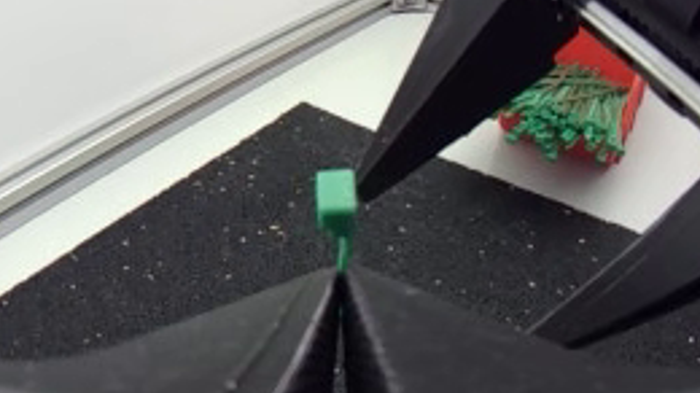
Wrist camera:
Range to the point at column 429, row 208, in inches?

approx. 20.6 in

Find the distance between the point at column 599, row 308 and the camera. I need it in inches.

approx. 4.8 in

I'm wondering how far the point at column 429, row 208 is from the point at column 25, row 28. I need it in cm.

approx. 40.0 cm

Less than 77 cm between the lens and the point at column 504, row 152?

yes

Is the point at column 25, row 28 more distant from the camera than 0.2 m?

yes

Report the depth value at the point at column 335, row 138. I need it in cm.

approx. 60.7 cm

